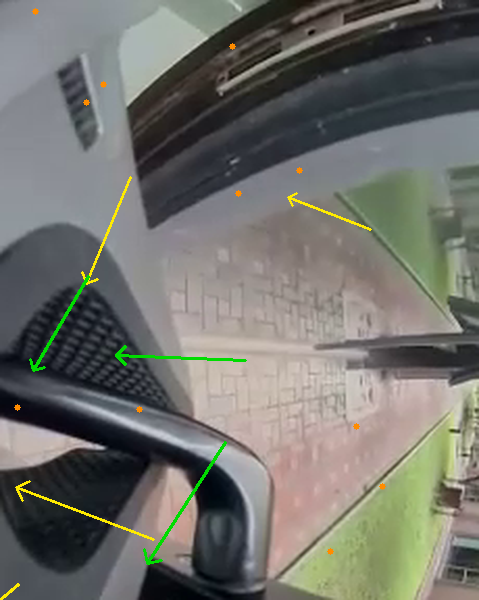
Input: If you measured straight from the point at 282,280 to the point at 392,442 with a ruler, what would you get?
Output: The distance is about 282 cm.
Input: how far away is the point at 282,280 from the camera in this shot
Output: 215 cm.
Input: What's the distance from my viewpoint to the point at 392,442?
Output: The camera is 340 cm from the point at 392,442.
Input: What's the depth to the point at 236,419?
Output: 163 cm, roughly.
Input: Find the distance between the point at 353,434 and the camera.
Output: It's roughly 261 cm from the lens.
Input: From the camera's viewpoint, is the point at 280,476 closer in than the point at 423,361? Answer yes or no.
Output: Yes
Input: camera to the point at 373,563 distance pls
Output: 247 cm or so.
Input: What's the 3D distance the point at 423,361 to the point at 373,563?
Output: My estimate is 257 cm.
